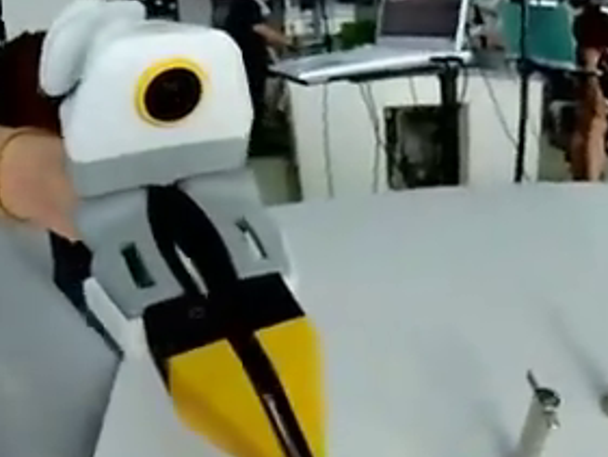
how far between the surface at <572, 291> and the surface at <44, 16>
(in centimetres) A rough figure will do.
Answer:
Straight line: 428 cm.
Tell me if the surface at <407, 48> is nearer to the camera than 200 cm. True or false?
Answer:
True.
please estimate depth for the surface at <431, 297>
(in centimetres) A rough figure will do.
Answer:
Maybe 37 cm.
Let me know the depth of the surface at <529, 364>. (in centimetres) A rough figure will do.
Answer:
Roughly 28 cm from the viewpoint.
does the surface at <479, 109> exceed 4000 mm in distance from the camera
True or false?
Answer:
False.
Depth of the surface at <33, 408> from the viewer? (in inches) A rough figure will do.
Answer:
10 in, roughly.
